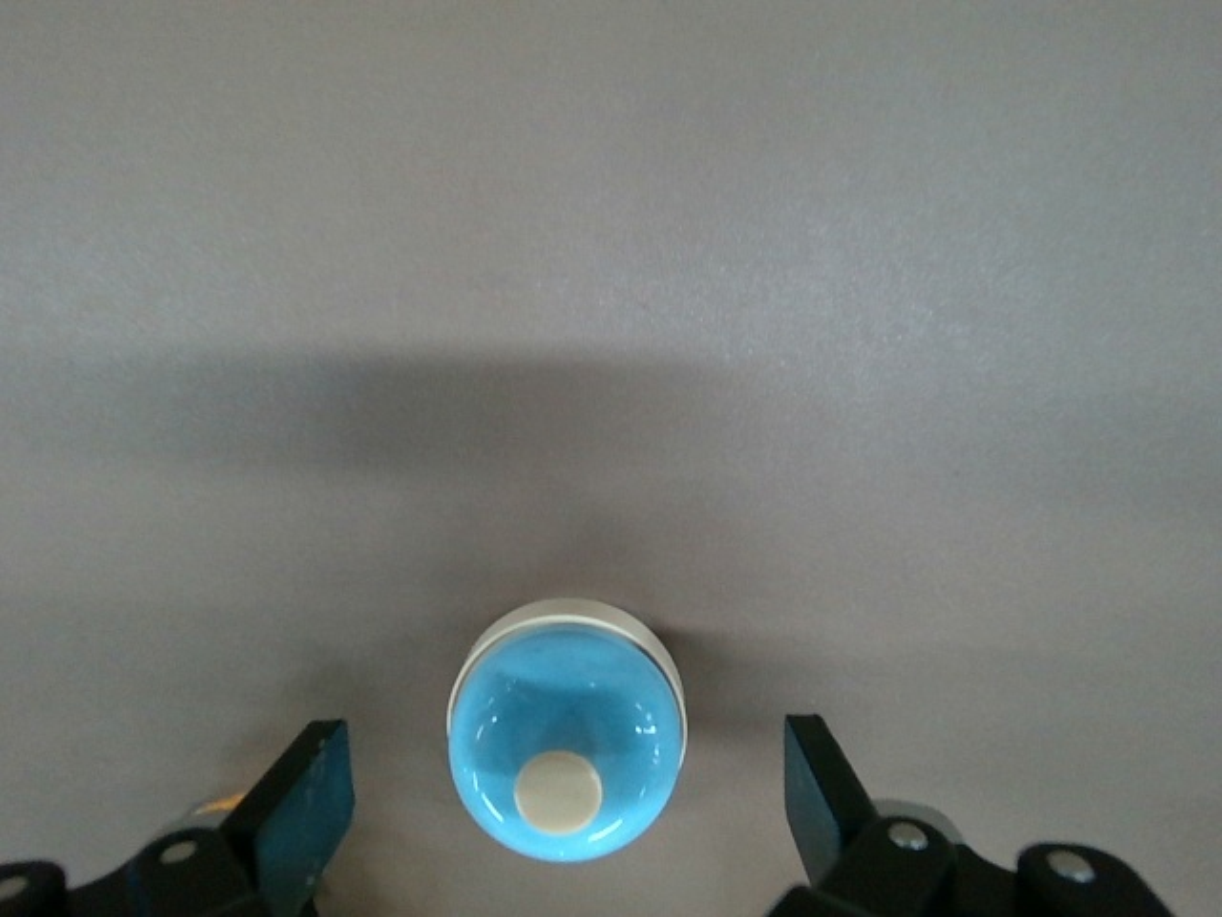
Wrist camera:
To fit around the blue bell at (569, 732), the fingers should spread 58 millimetres.
